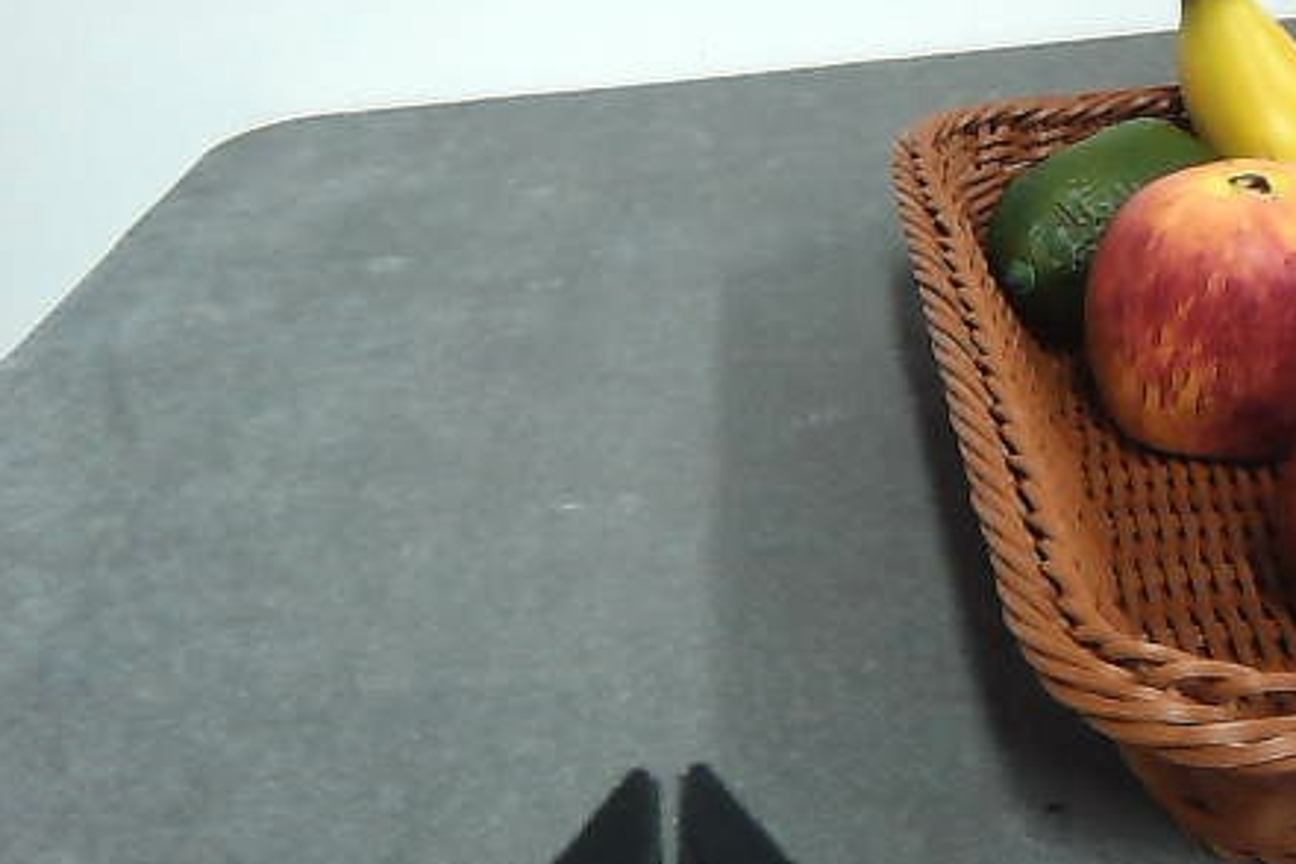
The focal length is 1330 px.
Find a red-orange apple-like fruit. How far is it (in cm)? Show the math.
Position in the image: (1241, 271)
Endpoints: (1223, 455), (1250, 160)
Size in the image = sqrt((1250 - 1223)**2 + (455 - 160)**2) = 296 px
Actual size ~ 7.2 cm
Distance from the camera = focal length * actual size / size in the image = 1330 * 7.2 / 296 = 32.4 cm
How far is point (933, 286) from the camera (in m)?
0.337
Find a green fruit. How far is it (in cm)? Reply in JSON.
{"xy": [1050, 218], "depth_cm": 37.3}
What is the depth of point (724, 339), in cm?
45.5
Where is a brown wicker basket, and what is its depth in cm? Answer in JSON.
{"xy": [1241, 747], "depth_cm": 20.3}
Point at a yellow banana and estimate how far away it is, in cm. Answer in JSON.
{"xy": [1259, 101], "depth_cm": 38.0}
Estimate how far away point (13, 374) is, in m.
0.489
